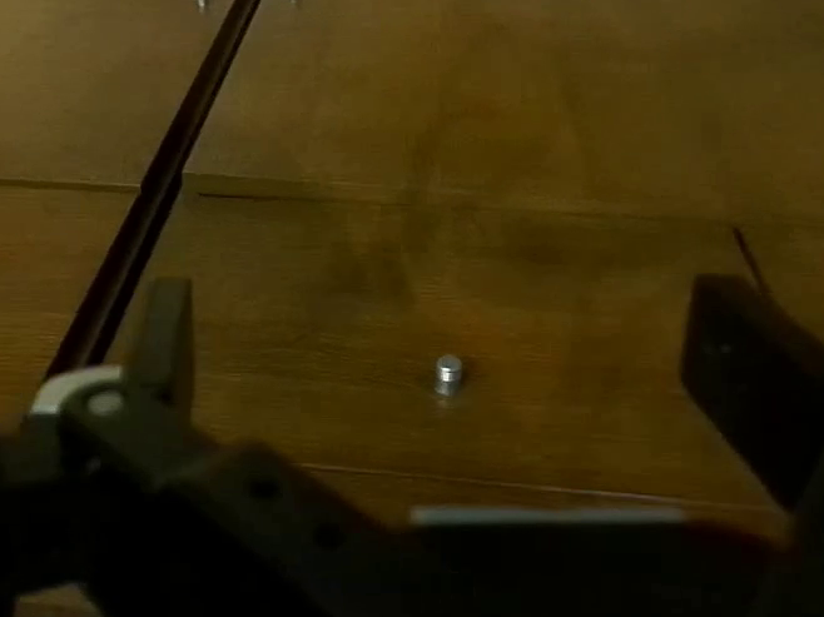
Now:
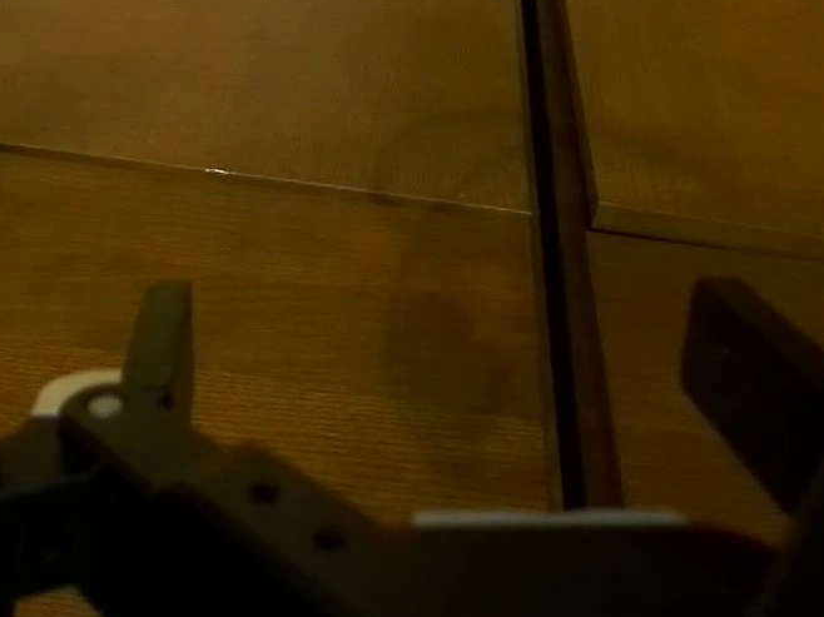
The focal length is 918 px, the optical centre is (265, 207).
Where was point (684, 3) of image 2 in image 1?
[344, 35]
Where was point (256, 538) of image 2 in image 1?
on the gripper
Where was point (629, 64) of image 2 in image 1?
[267, 80]
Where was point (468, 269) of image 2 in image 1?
[70, 225]
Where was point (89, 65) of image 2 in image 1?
out of view
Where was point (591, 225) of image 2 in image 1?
[179, 191]
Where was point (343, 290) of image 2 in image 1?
out of view
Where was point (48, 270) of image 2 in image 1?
out of view
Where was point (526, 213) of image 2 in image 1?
[133, 186]
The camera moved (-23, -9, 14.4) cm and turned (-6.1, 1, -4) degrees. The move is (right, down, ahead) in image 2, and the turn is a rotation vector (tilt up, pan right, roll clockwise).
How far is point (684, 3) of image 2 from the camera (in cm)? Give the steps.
Match in image 1: (344, 35)
Lens distortion: small
Corrected for the turn = (344, 35) rotated by (6.1, -1, 4) degrees = (345, -63)
Disparity in x = 345 − 684 = -339 px
Pixels from centre = 345 − 265 = 80 px
Depth = (focal length × move right − pixels from centre × move ahead) / disparity = (918 × (-23) − 80 × 14.4) / (-339) = (-21114 − 1152) / (-339) = -22266 / (-339) = 65.7 cm
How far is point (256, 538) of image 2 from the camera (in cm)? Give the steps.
Match in image 1: it moves with the camera, so can't triangulate
Depth by eye ≈ 8.5 cm
